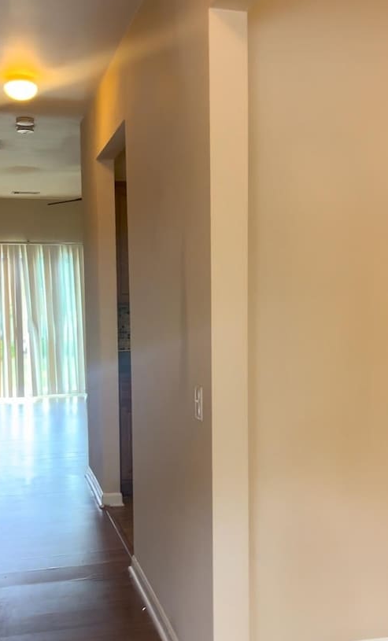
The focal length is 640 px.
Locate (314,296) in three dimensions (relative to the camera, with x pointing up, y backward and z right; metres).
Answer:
(0.09, -2.29, 0.43)

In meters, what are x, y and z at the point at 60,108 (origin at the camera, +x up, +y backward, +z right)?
(1.41, -4.22, -0.89)

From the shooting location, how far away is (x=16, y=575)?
324 centimetres

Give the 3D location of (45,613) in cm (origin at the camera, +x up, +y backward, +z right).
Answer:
(-131, -285, -67)

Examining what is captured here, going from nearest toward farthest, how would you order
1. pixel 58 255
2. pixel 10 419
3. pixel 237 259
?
pixel 237 259
pixel 10 419
pixel 58 255

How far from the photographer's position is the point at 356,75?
228 centimetres

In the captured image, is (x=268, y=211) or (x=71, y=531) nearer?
(x=268, y=211)

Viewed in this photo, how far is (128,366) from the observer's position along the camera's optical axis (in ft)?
15.0

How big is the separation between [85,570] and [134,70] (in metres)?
2.50

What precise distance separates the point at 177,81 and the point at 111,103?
4.31ft

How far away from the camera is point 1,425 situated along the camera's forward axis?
7.05 metres

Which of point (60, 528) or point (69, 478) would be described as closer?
point (60, 528)

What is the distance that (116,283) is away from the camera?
436cm

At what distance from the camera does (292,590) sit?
7.61ft

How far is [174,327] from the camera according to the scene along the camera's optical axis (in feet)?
7.84

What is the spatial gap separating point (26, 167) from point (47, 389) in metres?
3.61

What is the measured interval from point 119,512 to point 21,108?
270 cm

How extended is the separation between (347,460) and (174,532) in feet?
2.37

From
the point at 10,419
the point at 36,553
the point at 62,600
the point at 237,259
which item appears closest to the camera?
the point at 237,259

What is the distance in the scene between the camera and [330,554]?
2345mm

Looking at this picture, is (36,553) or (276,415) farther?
(36,553)

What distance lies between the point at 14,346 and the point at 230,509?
7021 mm

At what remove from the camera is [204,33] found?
1925 mm
